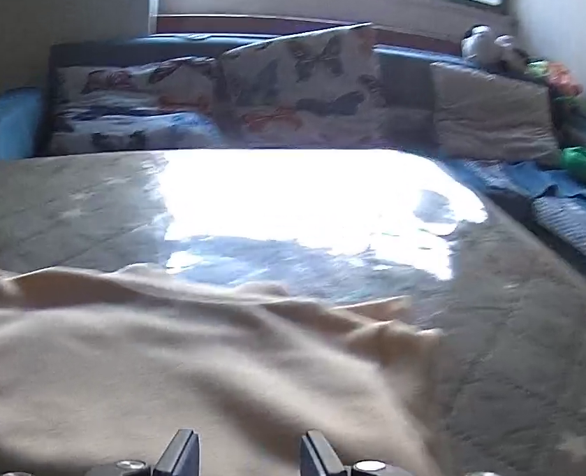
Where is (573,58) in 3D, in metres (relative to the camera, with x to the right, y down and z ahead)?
(1.505, -1.009, 2.387)

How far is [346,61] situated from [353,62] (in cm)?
2.9

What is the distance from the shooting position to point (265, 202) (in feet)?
1.557

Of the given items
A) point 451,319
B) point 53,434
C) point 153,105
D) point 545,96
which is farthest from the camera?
point 545,96

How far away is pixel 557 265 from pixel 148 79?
173.6 cm

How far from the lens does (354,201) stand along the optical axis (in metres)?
0.495

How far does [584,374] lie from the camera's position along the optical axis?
0.919ft

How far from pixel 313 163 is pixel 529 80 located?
2.135m

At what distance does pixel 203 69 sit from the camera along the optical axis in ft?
6.279

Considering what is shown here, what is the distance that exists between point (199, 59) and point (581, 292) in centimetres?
179.9

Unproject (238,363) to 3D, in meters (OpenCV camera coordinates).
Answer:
(-0.025, 0.057, 0.230)

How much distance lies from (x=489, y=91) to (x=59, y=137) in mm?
1736

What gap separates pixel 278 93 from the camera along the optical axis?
1.949m

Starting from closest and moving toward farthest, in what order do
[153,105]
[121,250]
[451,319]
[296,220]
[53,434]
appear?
1. [53,434]
2. [451,319]
3. [121,250]
4. [296,220]
5. [153,105]

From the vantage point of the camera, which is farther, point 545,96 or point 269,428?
point 545,96

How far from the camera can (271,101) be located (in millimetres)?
1948

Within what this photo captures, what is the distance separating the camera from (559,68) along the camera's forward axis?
2.379 meters

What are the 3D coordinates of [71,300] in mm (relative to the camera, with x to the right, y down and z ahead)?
(-122, 33, 268)

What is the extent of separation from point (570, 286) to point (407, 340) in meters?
0.231

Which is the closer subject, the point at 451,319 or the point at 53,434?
the point at 53,434

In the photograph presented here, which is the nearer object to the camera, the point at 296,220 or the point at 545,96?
the point at 296,220

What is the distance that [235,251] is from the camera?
38.2 cm

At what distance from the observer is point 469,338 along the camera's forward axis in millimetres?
306
